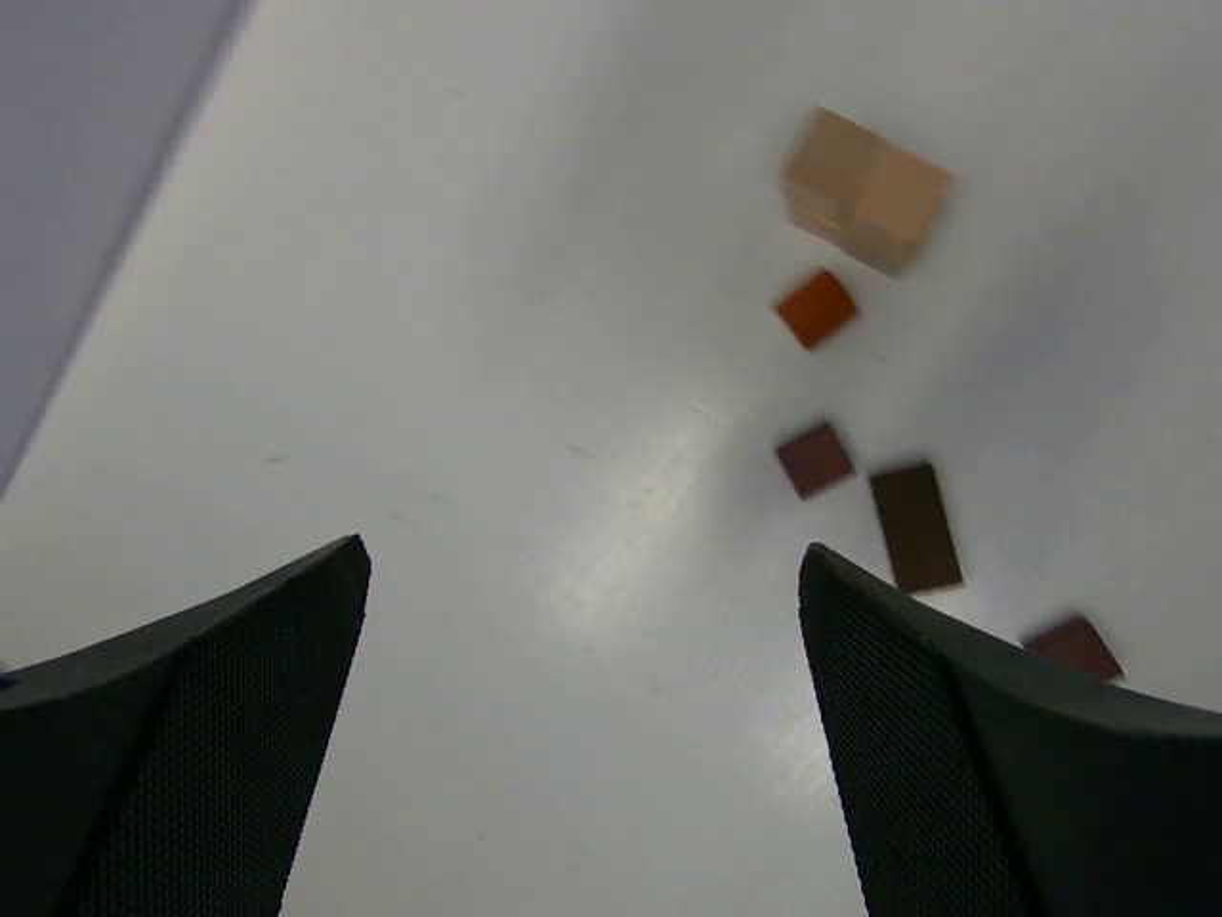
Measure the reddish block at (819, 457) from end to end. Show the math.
True size ≈ 2.9 cm
Endpoints: (789, 475), (843, 445)
Apparent size = √((843 − 789)² + (475 − 445)²) = 62 px
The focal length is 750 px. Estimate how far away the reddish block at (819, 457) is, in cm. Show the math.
Distance = focal length × true size ÷ apparent size = 750 × 2.9 ÷ 62 = 35.1 cm
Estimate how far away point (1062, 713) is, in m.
0.066
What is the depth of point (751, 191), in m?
0.384
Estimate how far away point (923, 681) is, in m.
0.088
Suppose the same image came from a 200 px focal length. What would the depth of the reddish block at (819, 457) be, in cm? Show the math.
Distance = focal length × true size ÷ apparent size = 200 × 2.9 ÷ 62 = 9.4 cm
